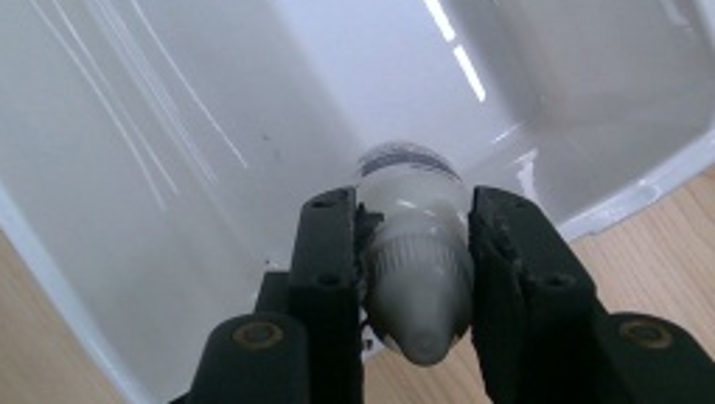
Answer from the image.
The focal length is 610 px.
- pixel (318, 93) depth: 26.9 centimetres
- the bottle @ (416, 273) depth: 9.2 centimetres
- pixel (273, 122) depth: 27.1 centimetres
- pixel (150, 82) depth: 27.0 centimetres
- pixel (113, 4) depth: 26.6 centimetres
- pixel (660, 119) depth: 17.0 centimetres
